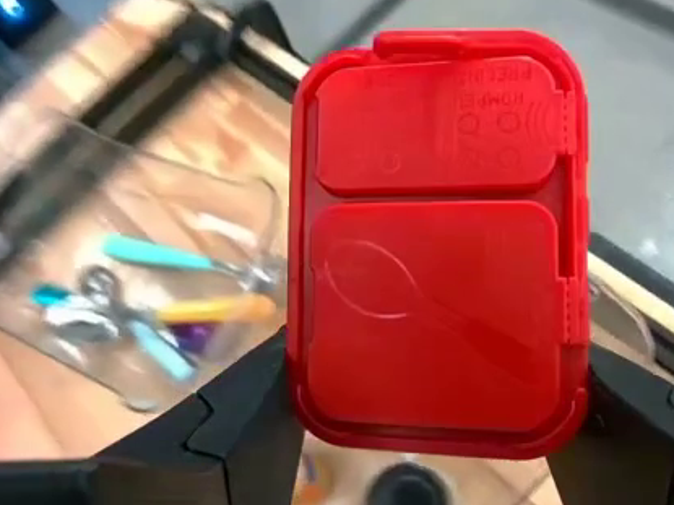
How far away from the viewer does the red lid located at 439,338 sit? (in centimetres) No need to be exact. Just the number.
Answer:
8
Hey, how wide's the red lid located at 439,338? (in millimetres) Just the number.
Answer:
45
